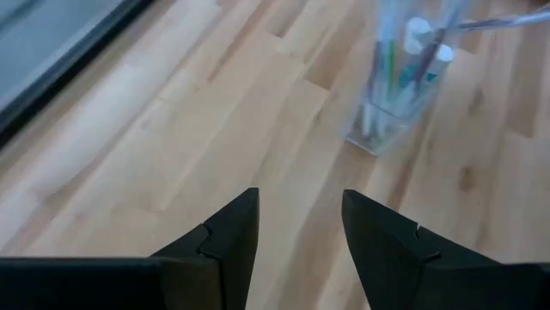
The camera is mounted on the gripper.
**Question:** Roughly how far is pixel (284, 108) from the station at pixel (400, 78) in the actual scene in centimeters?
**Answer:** 13.6 cm

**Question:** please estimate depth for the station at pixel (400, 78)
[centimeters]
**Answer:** 27.3 cm

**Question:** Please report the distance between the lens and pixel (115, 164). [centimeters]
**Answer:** 30.0 cm

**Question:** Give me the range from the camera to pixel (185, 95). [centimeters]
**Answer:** 34.0 cm

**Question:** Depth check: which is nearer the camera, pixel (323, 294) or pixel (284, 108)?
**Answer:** pixel (323, 294)

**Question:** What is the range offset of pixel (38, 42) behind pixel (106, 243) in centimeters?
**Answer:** 6.7 cm

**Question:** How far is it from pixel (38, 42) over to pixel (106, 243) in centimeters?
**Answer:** 26.5 cm

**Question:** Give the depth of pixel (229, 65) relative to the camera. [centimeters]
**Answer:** 36.3 cm

